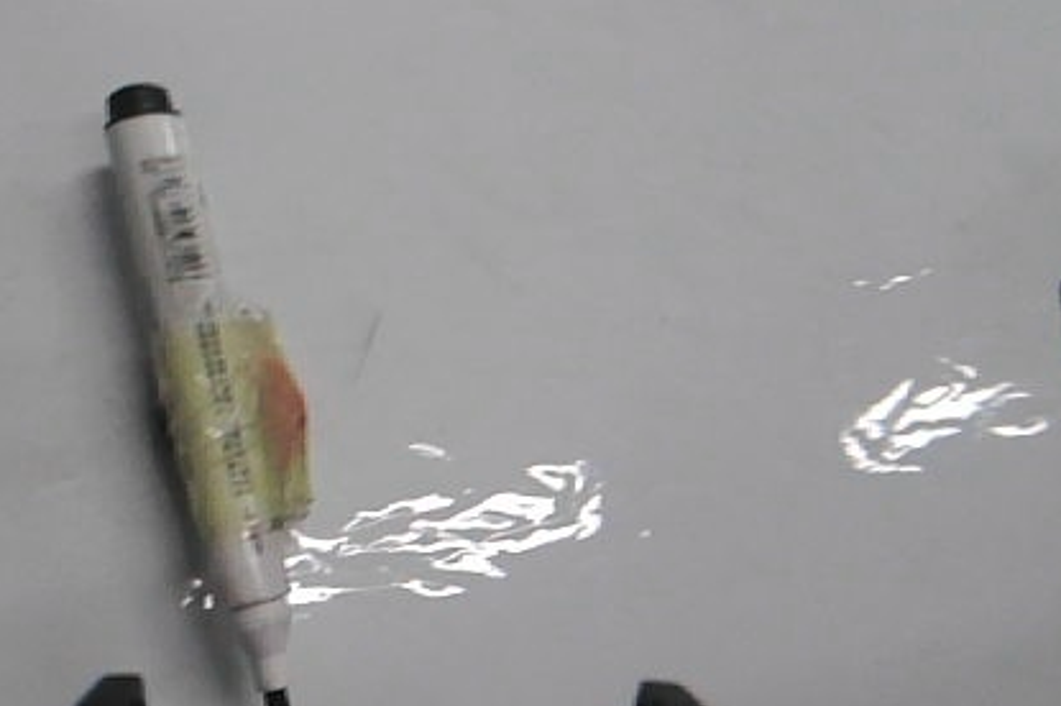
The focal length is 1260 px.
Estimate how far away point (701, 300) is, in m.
0.294
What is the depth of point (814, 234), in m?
0.302
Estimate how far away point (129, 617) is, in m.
0.262
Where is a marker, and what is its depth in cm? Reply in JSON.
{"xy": [231, 397], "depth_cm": 24.3}
